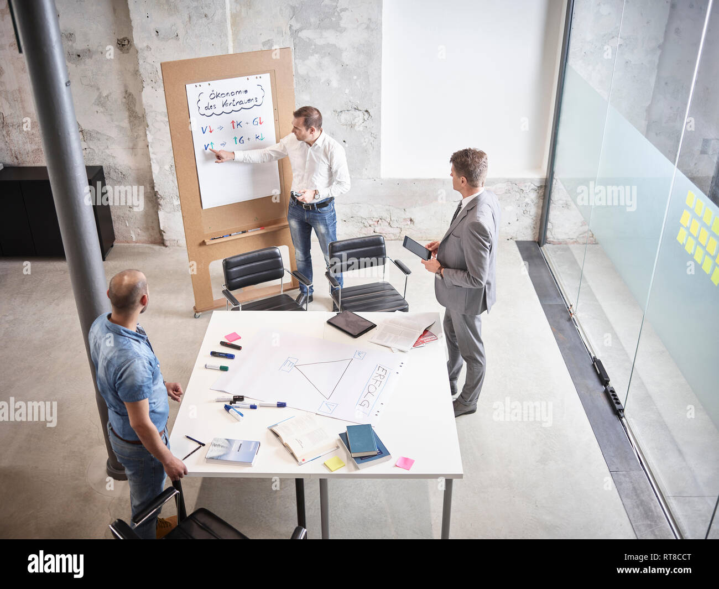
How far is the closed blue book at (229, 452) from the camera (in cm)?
331.8
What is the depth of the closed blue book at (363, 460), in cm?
328.5
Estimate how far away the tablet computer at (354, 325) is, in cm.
437.1
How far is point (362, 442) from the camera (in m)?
3.342
